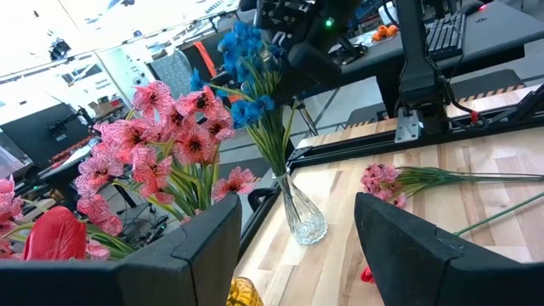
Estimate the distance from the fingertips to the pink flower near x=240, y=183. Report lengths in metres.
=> It's 0.106 meters.
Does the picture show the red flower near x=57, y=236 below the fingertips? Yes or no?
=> Yes.
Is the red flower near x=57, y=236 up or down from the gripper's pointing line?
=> It's down in the gripper's frame.
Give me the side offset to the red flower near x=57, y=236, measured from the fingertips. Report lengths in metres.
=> My estimate is 0.142 meters to the left.
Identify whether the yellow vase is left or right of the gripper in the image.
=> That's left.
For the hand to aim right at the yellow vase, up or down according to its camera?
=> Down, in the image.
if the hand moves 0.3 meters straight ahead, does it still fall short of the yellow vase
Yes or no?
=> No.
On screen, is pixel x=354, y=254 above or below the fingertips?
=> In the image, pixel x=354, y=254 is below the fingertips.
